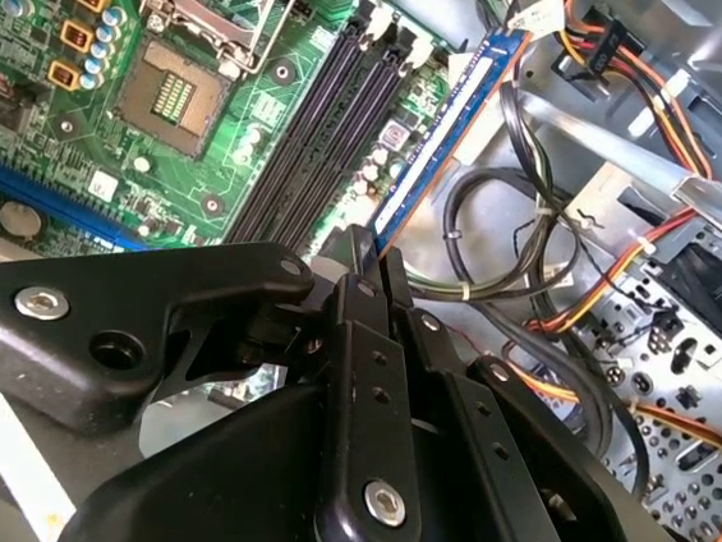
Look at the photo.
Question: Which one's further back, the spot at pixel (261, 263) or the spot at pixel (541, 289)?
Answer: The spot at pixel (541, 289).

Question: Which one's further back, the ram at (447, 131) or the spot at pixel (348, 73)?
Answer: The spot at pixel (348, 73).

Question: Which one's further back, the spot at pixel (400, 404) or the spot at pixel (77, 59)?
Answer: The spot at pixel (77, 59).

